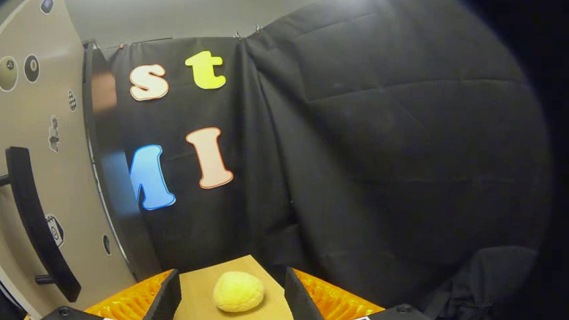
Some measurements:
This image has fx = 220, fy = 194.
Depth estimate for pixel [317, 203], please.

approximately 90.2 cm

Report the depth value at pixel [251, 182].

approximately 101.0 cm

Pixel [239, 240] or pixel [364, 104]: which one is nearer the camera?

pixel [364, 104]

What's the distance to pixel [346, 157] from the camera position?

approximately 84.1 cm

What depth does the camera see pixel [119, 107] at?

approximately 73.0 cm

How far from the camera would you say pixel [308, 268] is?

approximately 93.9 cm

